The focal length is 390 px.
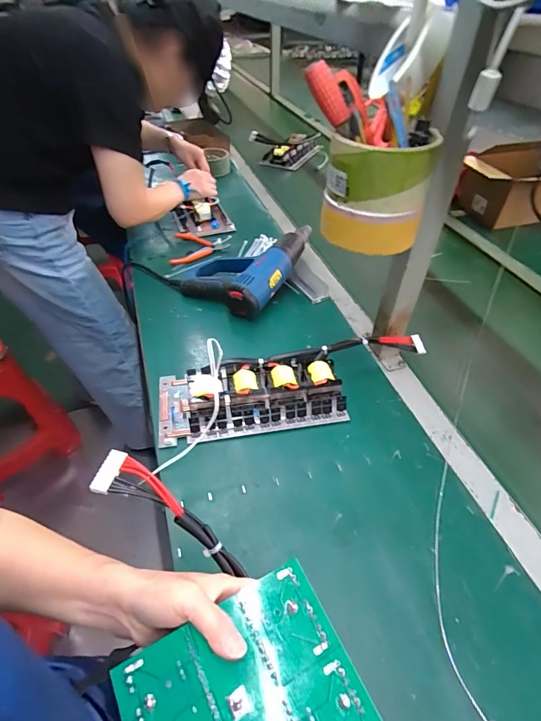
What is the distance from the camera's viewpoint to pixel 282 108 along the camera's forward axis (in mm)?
2131

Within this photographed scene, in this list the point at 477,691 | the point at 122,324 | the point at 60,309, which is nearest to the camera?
the point at 477,691

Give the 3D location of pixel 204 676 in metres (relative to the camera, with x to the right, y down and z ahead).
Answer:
(-0.043, 0.204, 0.254)

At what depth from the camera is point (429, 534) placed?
0.49 meters

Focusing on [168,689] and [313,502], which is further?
[313,502]

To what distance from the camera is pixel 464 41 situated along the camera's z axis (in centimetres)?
40.1

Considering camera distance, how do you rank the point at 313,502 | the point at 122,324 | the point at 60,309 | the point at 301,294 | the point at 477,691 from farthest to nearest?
the point at 122,324
the point at 60,309
the point at 301,294
the point at 313,502
the point at 477,691

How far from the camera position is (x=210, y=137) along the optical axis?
1.38m

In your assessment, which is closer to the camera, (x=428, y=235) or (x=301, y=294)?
(x=428, y=235)

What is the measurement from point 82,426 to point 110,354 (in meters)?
0.51

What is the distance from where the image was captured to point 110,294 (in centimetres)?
103.7

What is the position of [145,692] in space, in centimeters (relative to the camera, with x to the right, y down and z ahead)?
(-7.8, 20.8, 24.7)

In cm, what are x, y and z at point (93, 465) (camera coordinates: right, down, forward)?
(-65.2, 38.8, 144.7)

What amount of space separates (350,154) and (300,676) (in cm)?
47.8

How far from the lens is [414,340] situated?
26.72 inches

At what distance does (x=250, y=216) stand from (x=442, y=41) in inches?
29.33

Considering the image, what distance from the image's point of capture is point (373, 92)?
52.4 cm

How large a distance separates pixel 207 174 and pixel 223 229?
5.77 inches

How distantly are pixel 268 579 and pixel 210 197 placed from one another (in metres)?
0.97

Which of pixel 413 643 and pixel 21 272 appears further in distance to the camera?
pixel 21 272

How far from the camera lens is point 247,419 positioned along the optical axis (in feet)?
1.93

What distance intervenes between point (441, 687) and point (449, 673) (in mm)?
16

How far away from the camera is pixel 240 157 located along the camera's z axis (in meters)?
1.39
